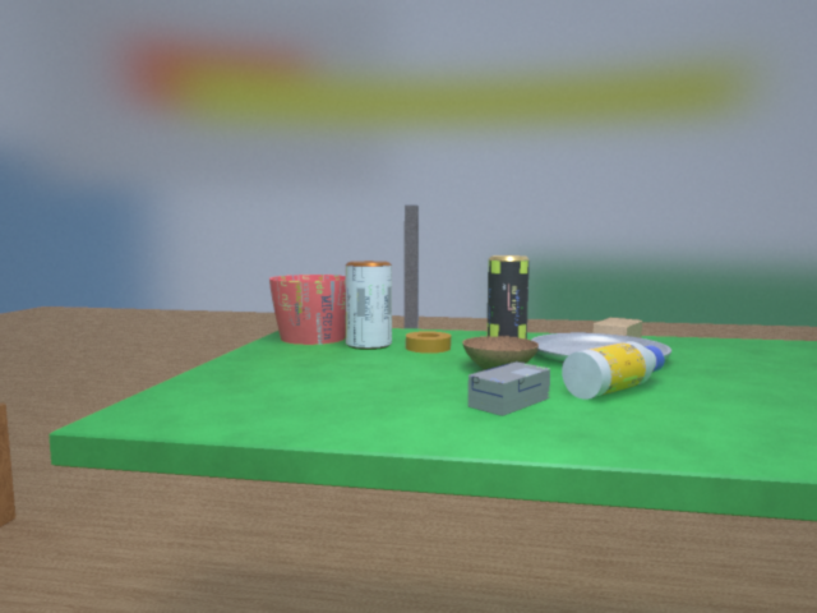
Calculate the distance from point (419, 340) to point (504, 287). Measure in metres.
0.142

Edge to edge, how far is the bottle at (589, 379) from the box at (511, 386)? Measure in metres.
0.027

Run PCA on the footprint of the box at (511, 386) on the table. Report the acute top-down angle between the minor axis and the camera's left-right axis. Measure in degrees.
45

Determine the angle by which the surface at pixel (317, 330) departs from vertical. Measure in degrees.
12

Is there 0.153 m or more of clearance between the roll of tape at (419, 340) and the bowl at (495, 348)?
No.

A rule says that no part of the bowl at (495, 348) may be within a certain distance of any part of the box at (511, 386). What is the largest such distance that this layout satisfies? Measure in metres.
0.052

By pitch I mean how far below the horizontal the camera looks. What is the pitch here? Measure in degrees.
8

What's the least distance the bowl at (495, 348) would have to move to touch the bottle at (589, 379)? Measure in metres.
0.067

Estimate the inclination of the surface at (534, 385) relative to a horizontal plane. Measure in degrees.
90

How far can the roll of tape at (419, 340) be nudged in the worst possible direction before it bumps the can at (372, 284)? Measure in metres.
0.022

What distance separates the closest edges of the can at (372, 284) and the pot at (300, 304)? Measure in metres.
0.010

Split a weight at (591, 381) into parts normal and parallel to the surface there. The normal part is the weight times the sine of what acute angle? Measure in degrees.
0

